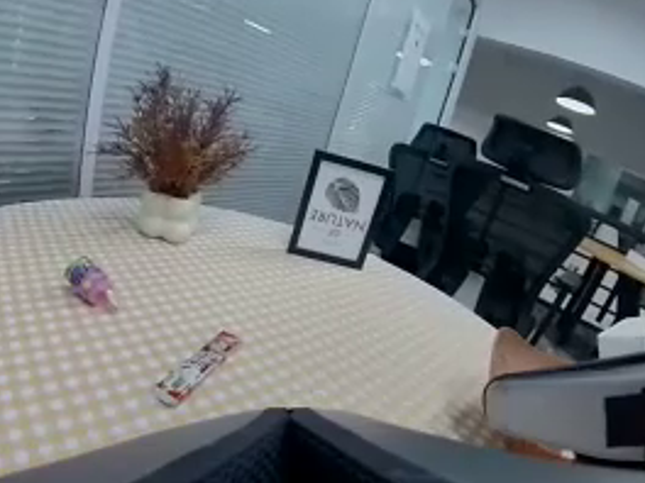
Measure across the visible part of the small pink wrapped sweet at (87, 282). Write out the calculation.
Real size ≈ 7.0 cm
Endpoints: (70, 265), (114, 309)
Size in pixels = √((114 - 70)² + (309 - 265)²) = 62 px
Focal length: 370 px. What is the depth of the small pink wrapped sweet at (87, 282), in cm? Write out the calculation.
Distance from the camera = focal length × real size / size in pixels = 370 × 7.0 / 62 = 41.8 cm
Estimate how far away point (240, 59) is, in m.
1.016
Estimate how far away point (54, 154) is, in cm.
72.0
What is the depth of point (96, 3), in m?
0.643
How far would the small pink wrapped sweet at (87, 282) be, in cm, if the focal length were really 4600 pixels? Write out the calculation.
Distance from the camera = focal length × real size / size in pixels = 4600 × 7.0 / 62 = 519.4 cm
